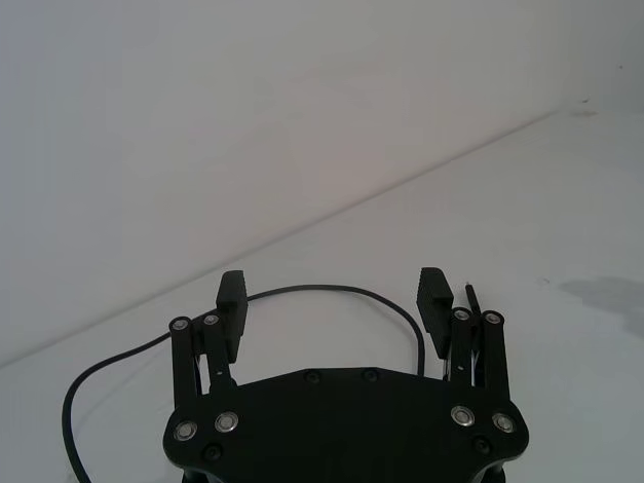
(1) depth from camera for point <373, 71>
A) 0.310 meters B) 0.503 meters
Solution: B) 0.503 meters
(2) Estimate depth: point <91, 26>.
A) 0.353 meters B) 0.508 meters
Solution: A) 0.353 meters
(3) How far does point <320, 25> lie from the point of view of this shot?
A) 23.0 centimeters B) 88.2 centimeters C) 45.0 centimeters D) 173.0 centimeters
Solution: C) 45.0 centimeters
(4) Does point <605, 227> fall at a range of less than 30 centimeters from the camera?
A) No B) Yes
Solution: A) No
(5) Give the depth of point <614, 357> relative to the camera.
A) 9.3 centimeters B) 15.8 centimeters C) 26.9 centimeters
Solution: C) 26.9 centimeters
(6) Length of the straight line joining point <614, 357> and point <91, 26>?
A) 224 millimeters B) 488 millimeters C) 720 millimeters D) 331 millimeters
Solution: B) 488 millimeters
